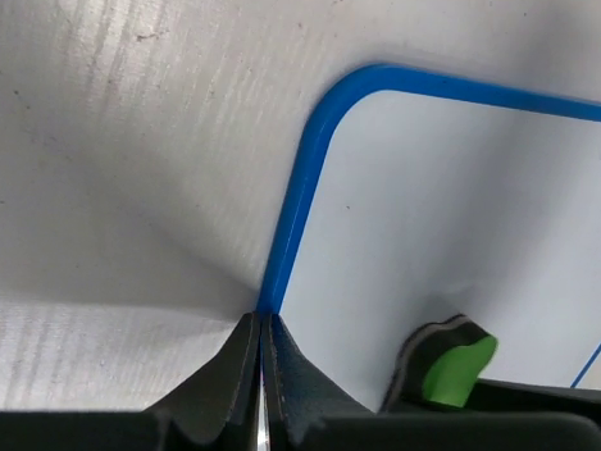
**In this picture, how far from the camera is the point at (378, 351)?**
19.4 centimeters

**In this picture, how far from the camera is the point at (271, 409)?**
7.7 centimeters

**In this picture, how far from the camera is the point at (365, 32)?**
12.4 centimeters

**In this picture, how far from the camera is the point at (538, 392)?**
20.0 centimeters

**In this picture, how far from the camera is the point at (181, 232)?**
12.1 centimeters

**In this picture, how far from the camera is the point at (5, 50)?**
8.5 centimeters

